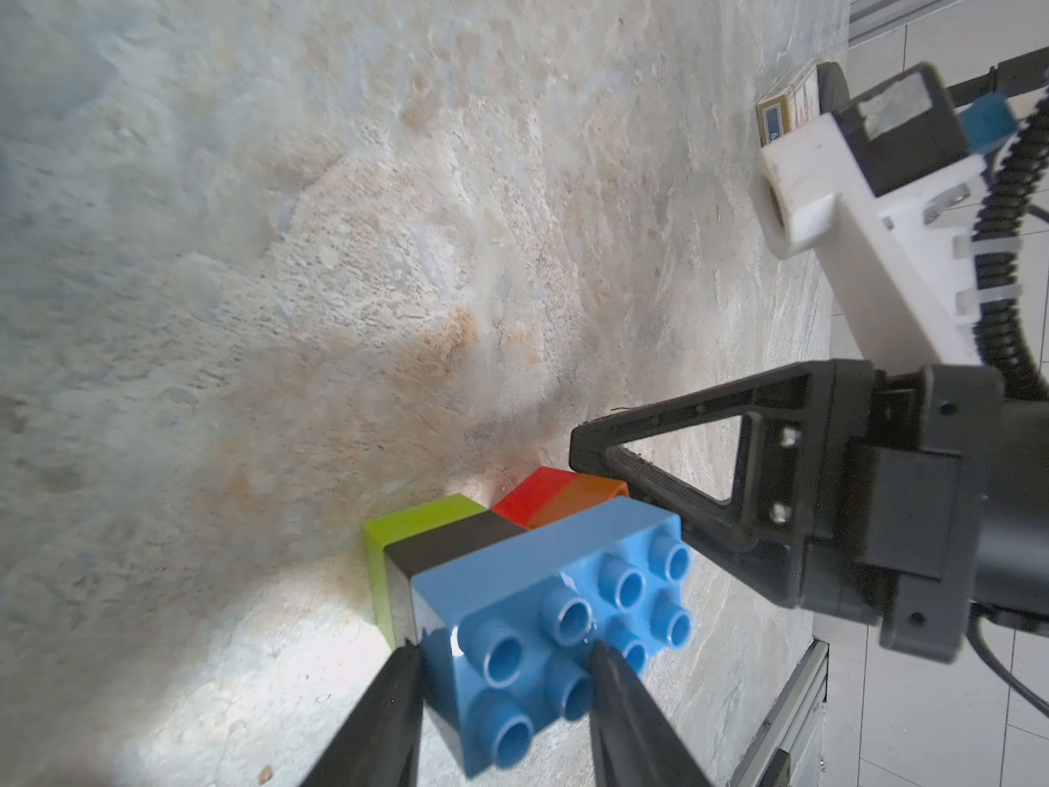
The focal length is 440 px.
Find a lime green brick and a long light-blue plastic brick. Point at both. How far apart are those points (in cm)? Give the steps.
Lime green brick: at (429, 517), depth ≈ 12.0 cm
Long light-blue plastic brick: at (516, 608), depth ≈ 8.0 cm
Difference across the image ≈ 2.4 cm
Depth difference = 12.0 - 8.0 = 4.0 cm
Total distance = √(difference across the image² + depth difference²) = √(2.4² + 4.0²) = 4.7 cm
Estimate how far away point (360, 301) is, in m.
0.114
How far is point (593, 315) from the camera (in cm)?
18.4
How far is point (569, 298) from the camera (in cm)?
17.2
